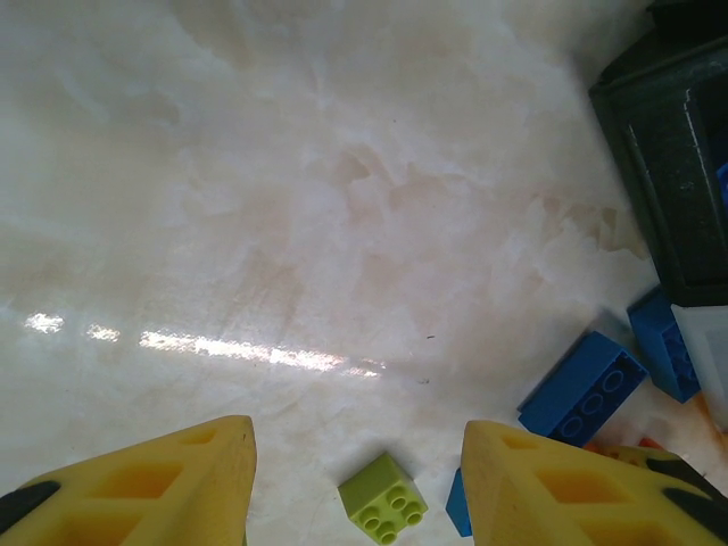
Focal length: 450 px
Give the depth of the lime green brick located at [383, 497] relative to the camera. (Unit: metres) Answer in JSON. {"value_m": 0.214}
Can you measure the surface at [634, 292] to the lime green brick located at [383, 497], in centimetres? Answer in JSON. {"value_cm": 17.1}
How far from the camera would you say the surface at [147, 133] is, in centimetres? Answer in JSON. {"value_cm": 14.5}
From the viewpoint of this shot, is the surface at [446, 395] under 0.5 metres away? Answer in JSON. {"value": true}
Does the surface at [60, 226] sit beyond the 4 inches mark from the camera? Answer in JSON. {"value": true}
